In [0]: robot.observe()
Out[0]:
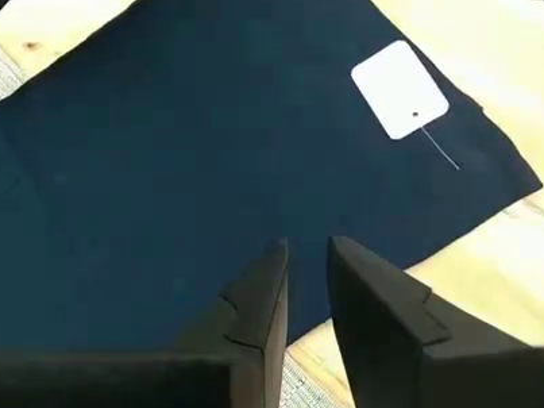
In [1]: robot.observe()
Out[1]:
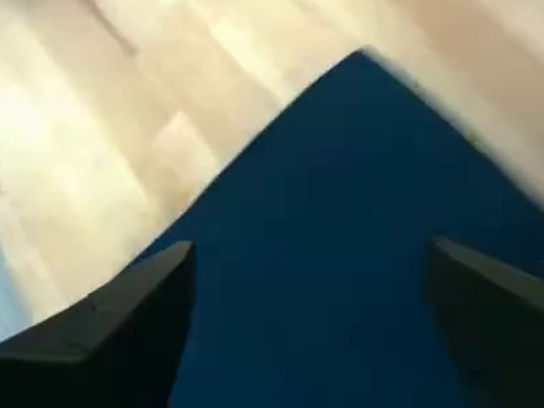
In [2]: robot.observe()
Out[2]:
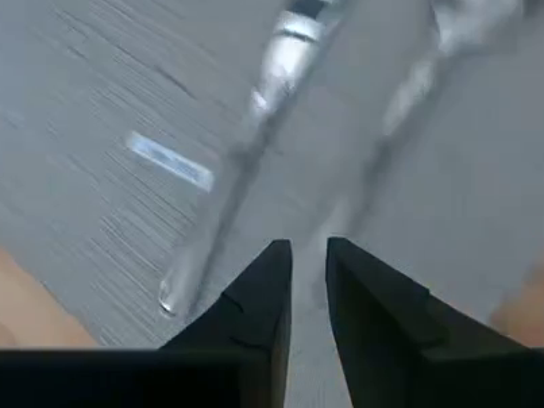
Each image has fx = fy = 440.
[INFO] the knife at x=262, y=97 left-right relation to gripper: left
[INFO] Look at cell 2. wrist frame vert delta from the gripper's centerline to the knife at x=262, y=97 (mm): up by 25
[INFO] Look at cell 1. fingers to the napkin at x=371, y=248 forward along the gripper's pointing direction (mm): 70
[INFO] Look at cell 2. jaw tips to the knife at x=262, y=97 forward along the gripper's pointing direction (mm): 85
